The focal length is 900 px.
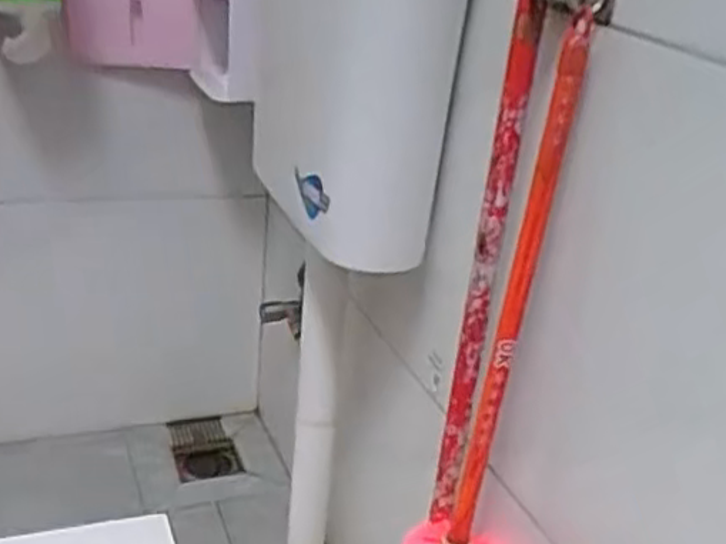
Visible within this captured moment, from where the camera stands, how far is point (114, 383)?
1.597 m

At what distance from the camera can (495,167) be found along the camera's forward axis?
0.699m

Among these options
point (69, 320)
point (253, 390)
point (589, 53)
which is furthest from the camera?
point (253, 390)

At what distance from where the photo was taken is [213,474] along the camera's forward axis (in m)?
1.430

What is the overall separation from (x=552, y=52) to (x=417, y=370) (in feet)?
1.669

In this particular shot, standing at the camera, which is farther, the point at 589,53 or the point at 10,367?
the point at 10,367

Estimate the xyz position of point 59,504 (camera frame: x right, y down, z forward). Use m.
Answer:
(-0.429, 0.330, 1.292)

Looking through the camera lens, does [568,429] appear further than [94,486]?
No

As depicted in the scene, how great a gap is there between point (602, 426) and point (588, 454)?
30 mm

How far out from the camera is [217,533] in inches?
51.28

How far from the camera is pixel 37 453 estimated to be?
4.499 ft

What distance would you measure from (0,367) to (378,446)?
66.7 cm

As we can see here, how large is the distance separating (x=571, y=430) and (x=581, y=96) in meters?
0.278

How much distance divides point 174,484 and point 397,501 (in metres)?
0.376

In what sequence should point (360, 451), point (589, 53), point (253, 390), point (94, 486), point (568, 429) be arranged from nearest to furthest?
point (589, 53) < point (568, 429) < point (360, 451) < point (94, 486) < point (253, 390)

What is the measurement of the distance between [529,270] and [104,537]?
2.738ft

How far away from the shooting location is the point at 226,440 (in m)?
1.566

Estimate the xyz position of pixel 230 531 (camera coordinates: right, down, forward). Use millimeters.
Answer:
(-200, 391, 1355)

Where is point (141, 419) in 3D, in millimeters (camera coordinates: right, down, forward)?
(-400, 267, 1654)

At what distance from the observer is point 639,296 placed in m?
0.690

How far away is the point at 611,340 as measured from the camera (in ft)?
2.333

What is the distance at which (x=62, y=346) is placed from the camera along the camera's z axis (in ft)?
4.884
